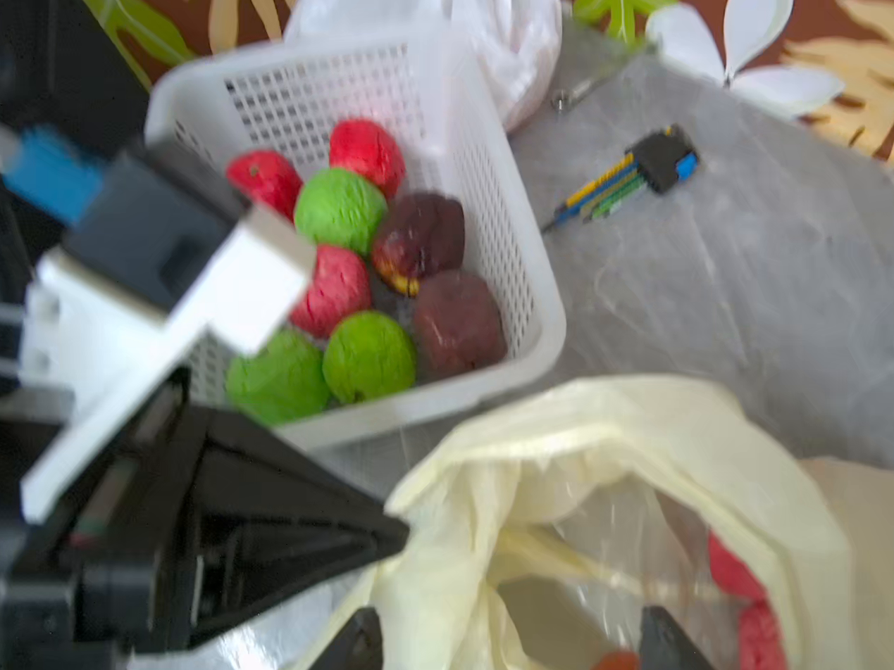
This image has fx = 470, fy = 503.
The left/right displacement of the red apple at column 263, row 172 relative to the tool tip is 0.20 m to the left.
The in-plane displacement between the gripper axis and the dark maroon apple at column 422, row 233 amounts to 0.07 m to the left and 0.01 m up.
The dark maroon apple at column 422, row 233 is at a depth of 0.36 m.
